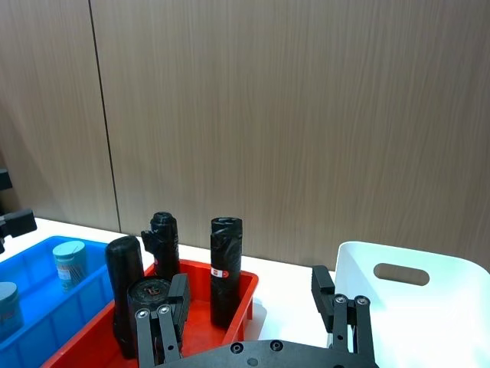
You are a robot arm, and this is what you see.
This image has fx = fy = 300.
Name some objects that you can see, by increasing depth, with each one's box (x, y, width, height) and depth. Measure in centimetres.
1. black plastic roll: [127, 276, 44, 88], 28.3 cm
2. black plastic roll: [106, 236, 38, 123], 35.8 cm
3. red plastic bin: [43, 260, 215, 108], 36.8 cm
4. blue plastic bin: [0, 236, 113, 132], 38.9 cm
5. black plastic roll: [211, 218, 32, 110], 42.0 cm
6. black plastic roll: [141, 212, 38, 69], 44.7 cm
7. white plastic bin: [335, 242, 155, 126], 45.4 cm
8. teal canister: [53, 241, 34, 50], 49.6 cm

